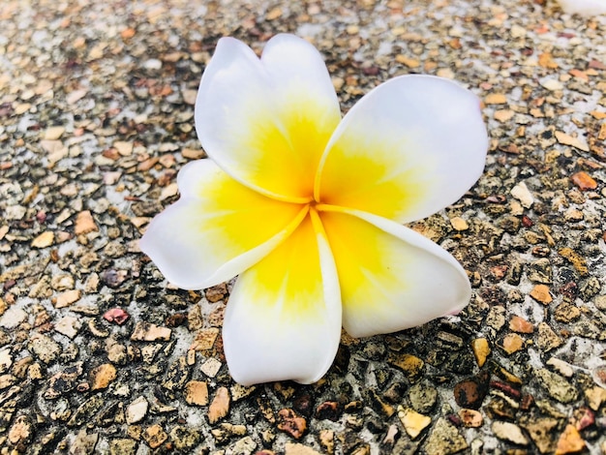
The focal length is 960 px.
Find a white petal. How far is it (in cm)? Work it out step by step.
Position in the image: (285, 313)
Edges: (257, 382), (310, 222)
Apparent span = √((310 − 257)² + (382 − 222)²) = 169 px
True span ≈ 3.3 cm
Distance = focal length × true span ÷ apparent span = 960 × 3.3 ÷ 169 = 18.7 cm
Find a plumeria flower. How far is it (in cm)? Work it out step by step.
Position in the image: (318, 206)
Edges: (227, 363), (393, 78)
Apparent span = √((393 − 227)² + (363 − 78)²) = 330 px
True span ≈ 6.6 cm
Distance = focal length × true span ÷ apparent span = 960 × 6.6 ÷ 330 = 19.2 cm
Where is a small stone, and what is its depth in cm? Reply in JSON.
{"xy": [150, 332], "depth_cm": 22.3}
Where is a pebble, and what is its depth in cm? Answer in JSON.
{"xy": [557, 385], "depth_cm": 19.9}
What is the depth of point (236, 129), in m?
0.194
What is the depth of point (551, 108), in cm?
27.6
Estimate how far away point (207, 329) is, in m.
0.223
